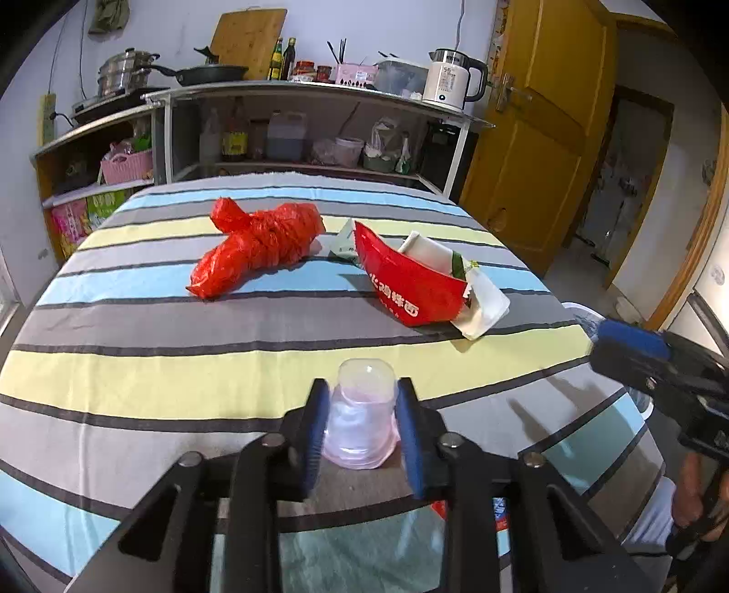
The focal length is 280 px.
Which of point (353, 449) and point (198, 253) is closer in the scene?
point (353, 449)

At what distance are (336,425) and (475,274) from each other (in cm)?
11.8

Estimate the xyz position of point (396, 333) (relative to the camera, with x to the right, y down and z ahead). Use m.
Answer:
(0.025, 0.014, 0.193)

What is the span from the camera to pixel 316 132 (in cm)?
106.1

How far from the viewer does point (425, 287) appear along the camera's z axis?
16.9cm

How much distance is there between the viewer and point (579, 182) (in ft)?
3.382

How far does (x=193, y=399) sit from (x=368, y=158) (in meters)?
1.168

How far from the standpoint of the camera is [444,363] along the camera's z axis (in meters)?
0.179

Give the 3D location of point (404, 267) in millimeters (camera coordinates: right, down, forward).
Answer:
(27, -28, 169)

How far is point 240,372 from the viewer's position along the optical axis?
14.6cm

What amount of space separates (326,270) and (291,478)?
0.624ft

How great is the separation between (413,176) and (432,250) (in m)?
1.140

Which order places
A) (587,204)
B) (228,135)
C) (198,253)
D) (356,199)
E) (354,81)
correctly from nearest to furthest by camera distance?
(198,253)
(356,199)
(354,81)
(228,135)
(587,204)

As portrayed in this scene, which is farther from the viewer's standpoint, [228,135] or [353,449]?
[228,135]

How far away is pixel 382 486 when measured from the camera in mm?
112

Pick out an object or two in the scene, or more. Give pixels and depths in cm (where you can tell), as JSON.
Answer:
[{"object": "red noodle packet", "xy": [410, 288], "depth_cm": 17.6}, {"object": "knotted red plastic bag", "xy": [260, 247], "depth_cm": 19.4}, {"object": "clear plastic cup", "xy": [365, 411]}, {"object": "striped table", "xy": [137, 374], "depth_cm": 12.5}]

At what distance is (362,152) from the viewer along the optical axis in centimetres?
106.9

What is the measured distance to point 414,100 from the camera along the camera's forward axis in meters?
0.669
